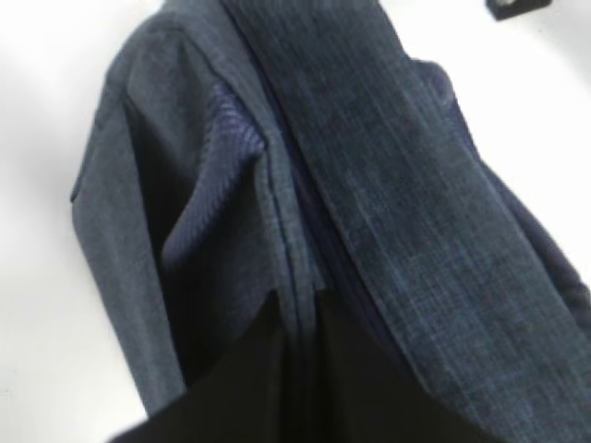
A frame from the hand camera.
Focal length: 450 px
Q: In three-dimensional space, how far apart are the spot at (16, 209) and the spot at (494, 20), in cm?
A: 32 centimetres
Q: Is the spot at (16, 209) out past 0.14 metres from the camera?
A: yes
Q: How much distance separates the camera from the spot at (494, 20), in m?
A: 0.31 metres
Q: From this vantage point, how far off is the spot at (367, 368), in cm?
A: 8 centimetres
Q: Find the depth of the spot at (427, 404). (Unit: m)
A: 0.07 metres
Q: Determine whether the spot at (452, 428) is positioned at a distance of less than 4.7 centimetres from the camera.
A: no
